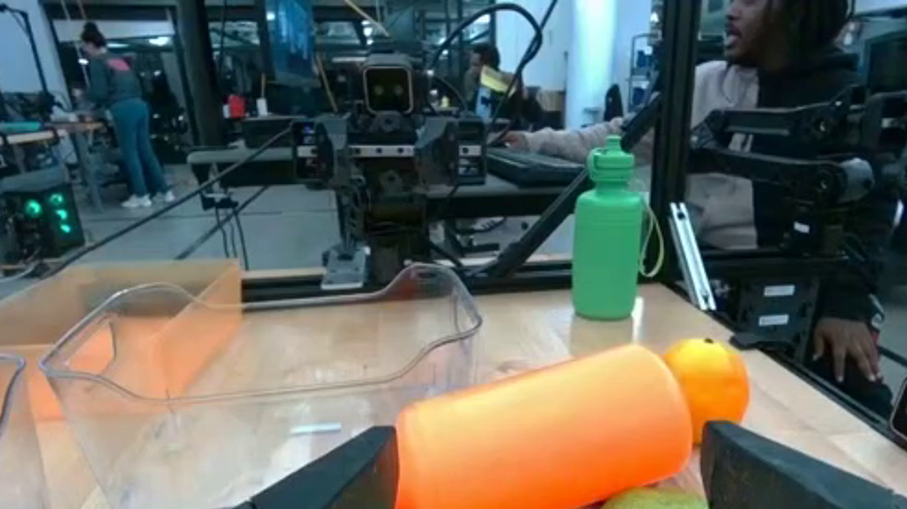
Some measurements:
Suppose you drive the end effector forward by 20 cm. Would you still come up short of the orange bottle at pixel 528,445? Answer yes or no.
no
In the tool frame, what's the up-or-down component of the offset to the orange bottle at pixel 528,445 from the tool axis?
Shift 8.5 cm down to line up.
